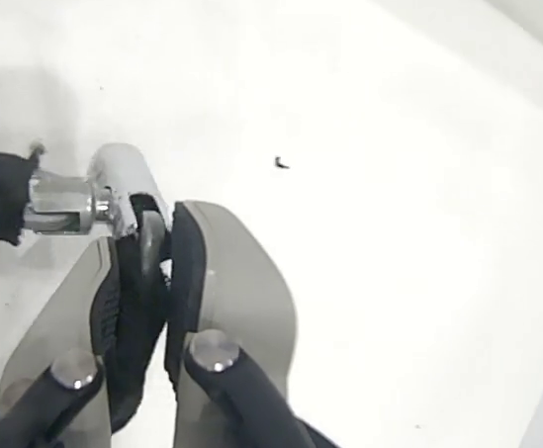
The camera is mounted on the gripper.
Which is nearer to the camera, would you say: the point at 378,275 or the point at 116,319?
the point at 116,319
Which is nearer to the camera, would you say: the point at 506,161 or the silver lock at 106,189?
the silver lock at 106,189
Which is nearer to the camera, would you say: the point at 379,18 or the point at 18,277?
the point at 18,277
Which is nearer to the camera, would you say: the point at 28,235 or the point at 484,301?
the point at 28,235
